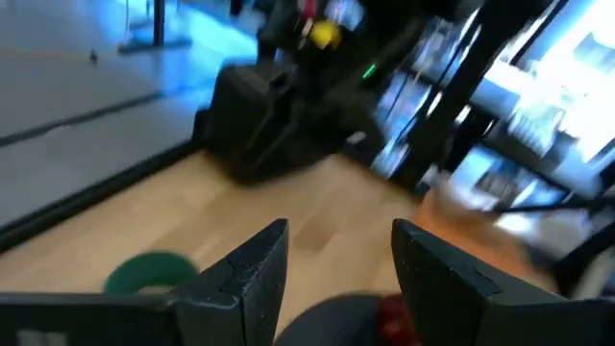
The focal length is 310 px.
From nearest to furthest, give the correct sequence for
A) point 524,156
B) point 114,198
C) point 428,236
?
point 428,236 < point 114,198 < point 524,156

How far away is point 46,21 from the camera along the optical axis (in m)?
2.521

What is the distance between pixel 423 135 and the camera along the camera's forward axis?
0.622 meters

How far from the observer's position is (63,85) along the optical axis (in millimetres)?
2020

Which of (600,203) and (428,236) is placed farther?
(600,203)

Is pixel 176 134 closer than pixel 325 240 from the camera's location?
No

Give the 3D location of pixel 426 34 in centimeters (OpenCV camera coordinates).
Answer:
(11.3, -13.8, 30.1)

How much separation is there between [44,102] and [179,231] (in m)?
2.060

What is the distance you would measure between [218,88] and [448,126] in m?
0.423

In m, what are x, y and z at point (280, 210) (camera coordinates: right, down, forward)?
(-0.052, 0.059, 0.535)

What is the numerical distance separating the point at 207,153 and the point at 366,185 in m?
0.336

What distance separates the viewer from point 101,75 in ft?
7.368

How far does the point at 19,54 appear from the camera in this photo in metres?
2.115

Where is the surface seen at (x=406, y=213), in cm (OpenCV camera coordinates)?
(20.1, 7.8, 64.8)

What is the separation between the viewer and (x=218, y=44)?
3455mm

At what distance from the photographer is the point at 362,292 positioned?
18.04 inches

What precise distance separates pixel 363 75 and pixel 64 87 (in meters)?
2.432

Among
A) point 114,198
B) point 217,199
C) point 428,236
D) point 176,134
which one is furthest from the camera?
point 176,134

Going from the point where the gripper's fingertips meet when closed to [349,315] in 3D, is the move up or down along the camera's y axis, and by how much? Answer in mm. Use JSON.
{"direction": "down", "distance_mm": 169}

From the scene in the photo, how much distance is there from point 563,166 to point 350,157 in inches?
30.37

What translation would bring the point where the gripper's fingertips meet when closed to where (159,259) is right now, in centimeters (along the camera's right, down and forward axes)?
(-15.2, 5.8, 18.0)

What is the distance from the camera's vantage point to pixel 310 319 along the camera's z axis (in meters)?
0.397

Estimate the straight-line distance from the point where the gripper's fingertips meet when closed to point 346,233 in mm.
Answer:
447

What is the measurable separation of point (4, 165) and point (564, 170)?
7.467ft

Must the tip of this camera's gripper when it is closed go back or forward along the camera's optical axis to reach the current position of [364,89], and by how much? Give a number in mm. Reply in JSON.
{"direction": "forward", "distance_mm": 190}

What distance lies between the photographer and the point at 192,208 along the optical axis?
0.476 m

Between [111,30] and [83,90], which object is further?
[111,30]
